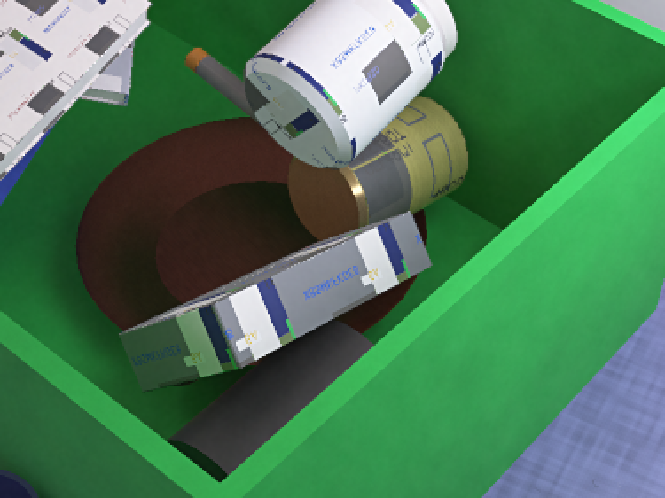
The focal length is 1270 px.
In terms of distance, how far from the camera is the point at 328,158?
783 mm

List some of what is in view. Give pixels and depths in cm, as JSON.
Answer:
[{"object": "box", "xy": [273, 303], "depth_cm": 67.8}, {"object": "jar", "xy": [350, 62], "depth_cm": 75.4}]

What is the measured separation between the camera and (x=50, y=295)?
0.89 m

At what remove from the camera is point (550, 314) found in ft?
2.31

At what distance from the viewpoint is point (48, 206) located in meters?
0.95

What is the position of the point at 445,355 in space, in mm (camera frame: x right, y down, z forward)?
(55, 51, 612)

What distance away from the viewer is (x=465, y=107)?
877 mm

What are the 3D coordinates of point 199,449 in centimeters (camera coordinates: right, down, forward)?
(-6.8, 10.3, 66.5)

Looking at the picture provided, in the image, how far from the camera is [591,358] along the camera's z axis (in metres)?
0.81

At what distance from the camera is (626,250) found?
754 millimetres

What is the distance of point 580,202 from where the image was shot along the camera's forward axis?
652 millimetres
